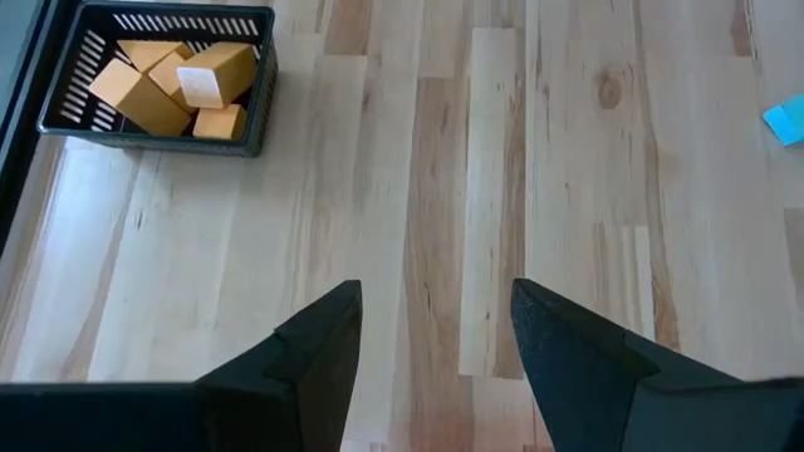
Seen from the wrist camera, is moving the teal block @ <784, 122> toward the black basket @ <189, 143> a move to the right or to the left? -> left
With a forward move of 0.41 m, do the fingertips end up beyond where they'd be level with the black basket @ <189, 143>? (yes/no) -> yes
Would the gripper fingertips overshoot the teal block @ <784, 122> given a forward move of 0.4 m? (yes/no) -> yes
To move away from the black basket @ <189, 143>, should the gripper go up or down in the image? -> down
